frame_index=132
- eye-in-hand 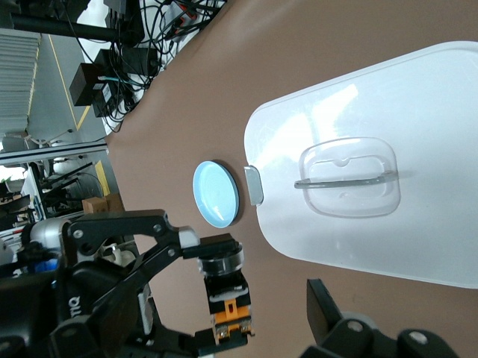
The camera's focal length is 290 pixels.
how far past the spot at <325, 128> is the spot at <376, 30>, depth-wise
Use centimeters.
approximately 7.1 cm

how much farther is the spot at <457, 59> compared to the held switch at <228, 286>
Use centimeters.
approximately 6.0 cm

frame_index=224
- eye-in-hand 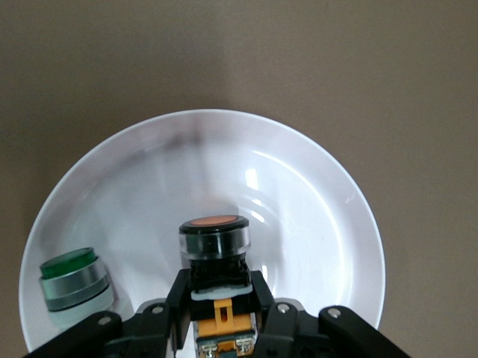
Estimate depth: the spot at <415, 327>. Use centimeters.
approximately 18.0 cm

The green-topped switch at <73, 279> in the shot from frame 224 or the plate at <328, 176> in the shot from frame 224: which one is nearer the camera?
the green-topped switch

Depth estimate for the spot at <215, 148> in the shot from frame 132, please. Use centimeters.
approximately 75.5 cm

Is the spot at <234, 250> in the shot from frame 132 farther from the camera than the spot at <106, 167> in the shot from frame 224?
yep

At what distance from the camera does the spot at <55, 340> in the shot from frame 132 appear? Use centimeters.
approximately 9.9 cm

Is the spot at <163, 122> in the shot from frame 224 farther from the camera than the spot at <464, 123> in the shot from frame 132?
nope

